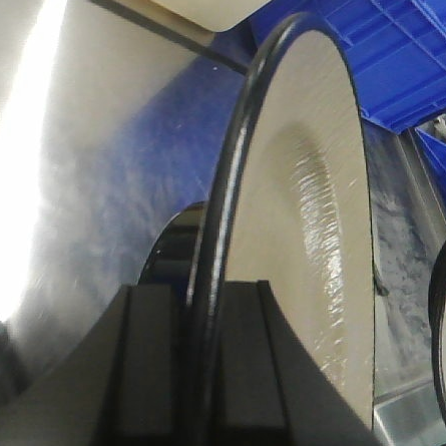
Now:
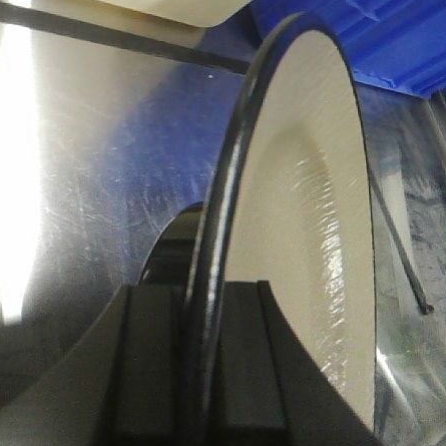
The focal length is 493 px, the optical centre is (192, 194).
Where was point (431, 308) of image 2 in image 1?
[387, 291]
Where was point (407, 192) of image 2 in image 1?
[373, 200]
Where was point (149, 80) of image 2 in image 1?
[169, 56]
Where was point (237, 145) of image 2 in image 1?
moved
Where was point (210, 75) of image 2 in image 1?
[216, 66]
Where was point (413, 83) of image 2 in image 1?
[384, 116]
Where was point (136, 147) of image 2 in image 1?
[156, 98]
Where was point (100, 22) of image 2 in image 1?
[136, 8]
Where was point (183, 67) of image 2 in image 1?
[195, 55]
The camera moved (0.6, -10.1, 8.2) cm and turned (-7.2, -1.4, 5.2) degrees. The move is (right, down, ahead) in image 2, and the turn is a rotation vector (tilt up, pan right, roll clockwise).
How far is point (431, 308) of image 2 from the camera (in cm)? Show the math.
In image 1: (387, 291)
Lens distortion: small
Corrected for the turn = (387, 291) rotated by (7.2, 1.4, -5.2) degrees = (403, 210)
Disparity in y = 210 - 308 = -98 px
Pixels from centre = 210 - 194 = 16 px
Depth = (focal length * move down - pixels from centre * move ahead) / disparity = (493 * (-10.1) - 16 * 8.2) / (-98) = (-4979.3 - 131.2) / (-98) = -5110.5 / (-98) = 52.1 cm
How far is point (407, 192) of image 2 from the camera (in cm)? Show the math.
In image 1: (373, 200)
Lens distortion: small
Corrected for the turn = (373, 200) rotated by (7.2, 1.4, -5.2) degrees = (385, 120)
Disparity in y = 120 - 192 = -72 px
Pixels from centre = 120 - 194 = -74 px
Depth = (focal length * move down - pixels from centre * move ahead) / disparity = (493 * (-10.1) - (-74) * 8.2) / (-72) = (-4979.3 - (-606.8)) / (-72) = -4372.5 / (-72) = 60.7 cm
